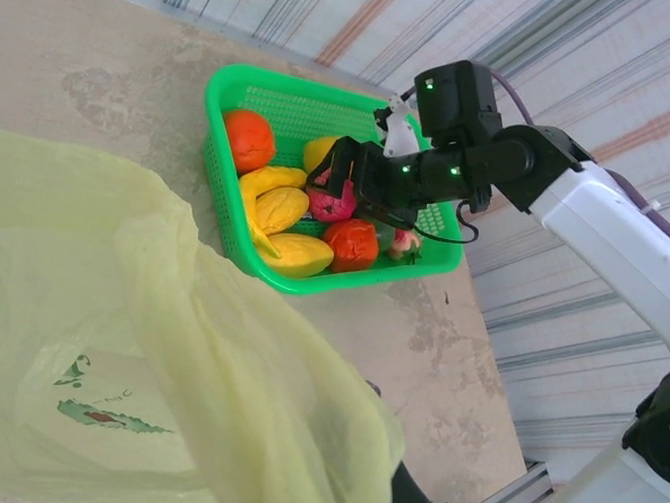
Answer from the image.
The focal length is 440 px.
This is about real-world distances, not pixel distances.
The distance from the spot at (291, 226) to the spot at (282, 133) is 14.2 cm.
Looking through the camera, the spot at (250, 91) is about 51.5 cm away.
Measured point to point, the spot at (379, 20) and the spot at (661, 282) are 58.6 cm apart.
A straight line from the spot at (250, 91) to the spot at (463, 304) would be 50.4 cm long.
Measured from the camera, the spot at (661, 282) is 32.7 cm away.
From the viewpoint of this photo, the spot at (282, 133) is 59.7 cm away.
